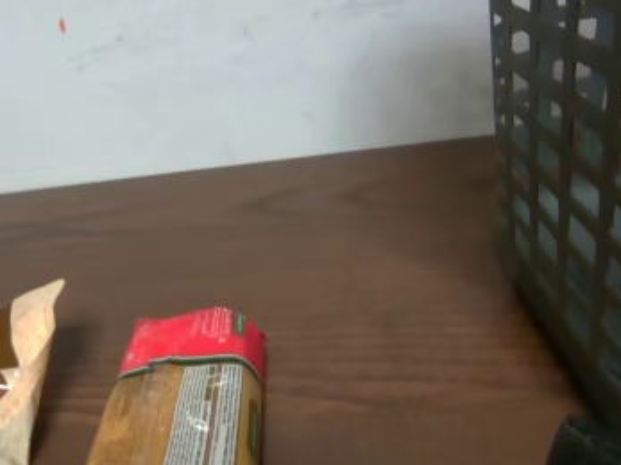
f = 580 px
Query: What's the depth to the spot at pixel x=328, y=414, in centimetres?
Result: About 32.3 cm.
Query: How far does the camera sit from the spot at pixel x=364, y=185, in centimetres?
Result: About 56.3 cm.
Query: Which sits in front relative to the camera, the spot at pixel x=99, y=464 or the spot at pixel x=369, y=236?
Result: The spot at pixel x=99, y=464.
Query: what depth is the spot at pixel x=217, y=394 at
I need it in centimetres.
Result: About 29.3 cm.
Query: Can you measure the spot at pixel x=369, y=236 to the spot at pixel x=328, y=414, in centimetres?
Result: About 18.9 cm.
Query: For the spot at pixel x=407, y=33 and the spot at pixel x=391, y=226, which is farther from the camera?
Result: The spot at pixel x=407, y=33.
